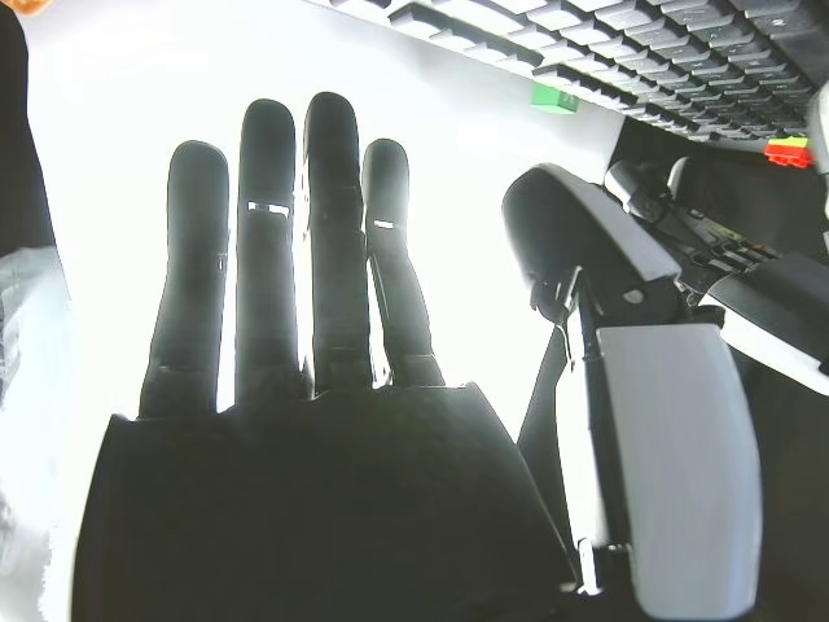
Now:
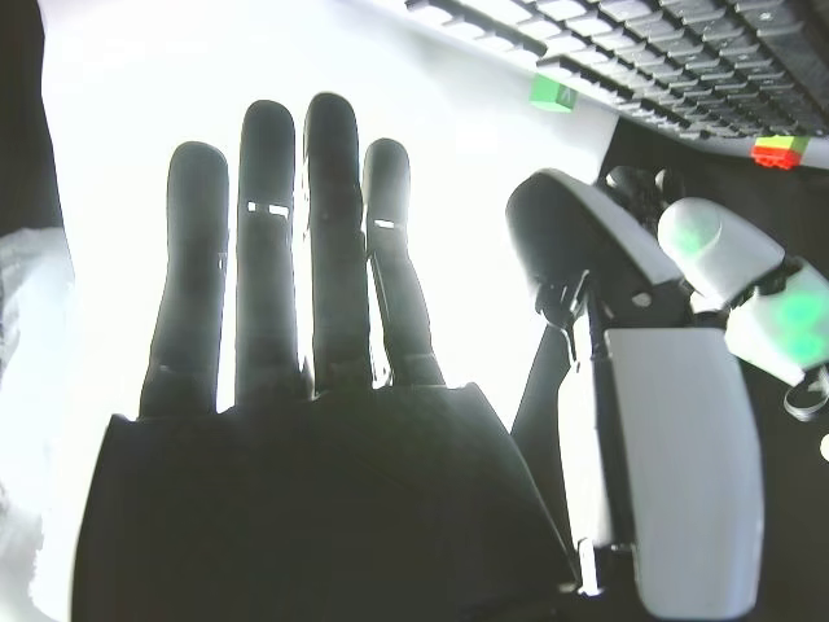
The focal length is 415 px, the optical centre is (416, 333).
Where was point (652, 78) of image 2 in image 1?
[656, 84]
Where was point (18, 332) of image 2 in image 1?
[19, 352]
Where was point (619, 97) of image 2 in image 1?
[622, 103]
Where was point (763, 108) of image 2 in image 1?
[776, 111]
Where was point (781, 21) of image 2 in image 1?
[795, 26]
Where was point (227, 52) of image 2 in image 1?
[216, 67]
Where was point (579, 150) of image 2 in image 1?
[584, 152]
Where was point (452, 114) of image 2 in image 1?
[451, 120]
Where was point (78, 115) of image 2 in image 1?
[66, 138]
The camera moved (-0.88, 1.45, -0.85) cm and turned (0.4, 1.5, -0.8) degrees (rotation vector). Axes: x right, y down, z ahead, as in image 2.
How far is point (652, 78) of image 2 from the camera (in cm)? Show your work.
Match in image 1: (656, 84)
Lens distortion: too large to triangulate
Estimated depth ≈ 21.9 cm
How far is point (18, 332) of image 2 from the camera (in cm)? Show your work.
Match in image 1: (19, 352)
Lens distortion: too large to triangulate
Estimated depth ≈ 33.6 cm
